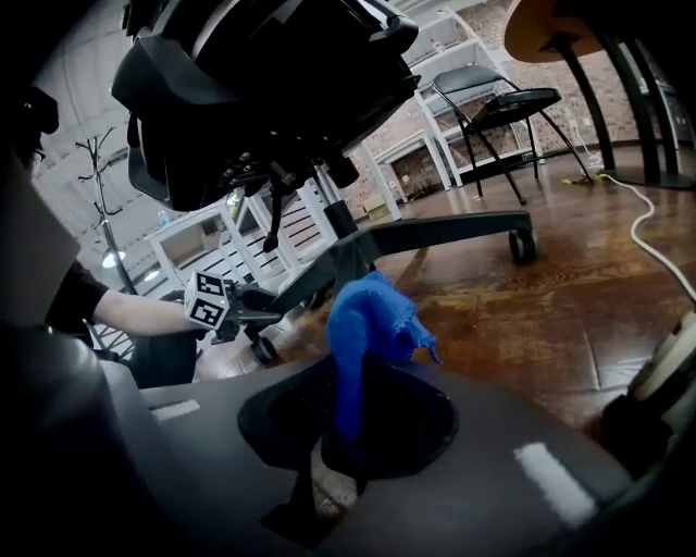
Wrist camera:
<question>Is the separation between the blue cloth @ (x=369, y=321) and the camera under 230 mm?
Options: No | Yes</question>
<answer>Yes</answer>
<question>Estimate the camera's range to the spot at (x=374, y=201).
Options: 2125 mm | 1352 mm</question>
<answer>2125 mm</answer>
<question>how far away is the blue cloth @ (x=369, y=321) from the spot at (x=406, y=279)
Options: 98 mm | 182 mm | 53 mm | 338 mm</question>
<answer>338 mm</answer>
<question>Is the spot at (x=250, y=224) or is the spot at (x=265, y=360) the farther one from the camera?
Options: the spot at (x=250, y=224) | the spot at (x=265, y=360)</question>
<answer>the spot at (x=250, y=224)</answer>
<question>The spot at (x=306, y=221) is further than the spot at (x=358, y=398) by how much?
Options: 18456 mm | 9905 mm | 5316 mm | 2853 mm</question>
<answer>2853 mm</answer>
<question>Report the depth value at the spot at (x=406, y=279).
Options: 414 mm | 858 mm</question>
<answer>414 mm</answer>
